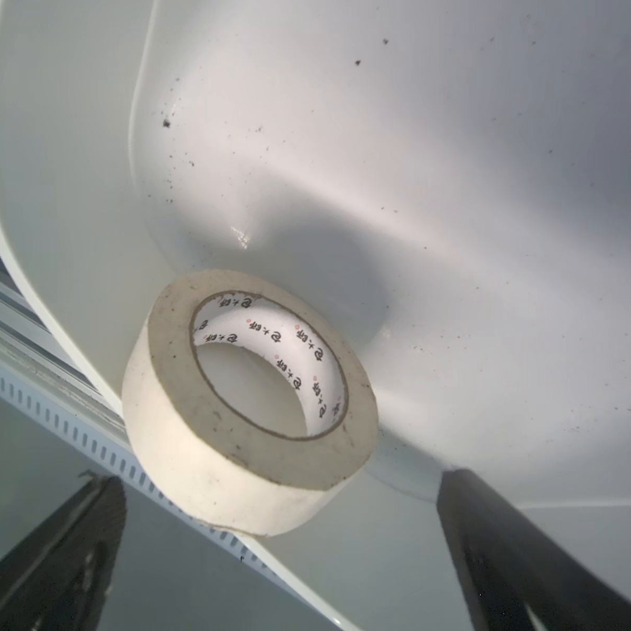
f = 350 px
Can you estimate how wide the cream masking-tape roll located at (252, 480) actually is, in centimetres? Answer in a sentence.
Measured across, the cream masking-tape roll located at (252, 480) comes to 10 centimetres.
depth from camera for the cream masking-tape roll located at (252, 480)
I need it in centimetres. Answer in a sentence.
The cream masking-tape roll located at (252, 480) appears at a camera distance of 12 centimetres.
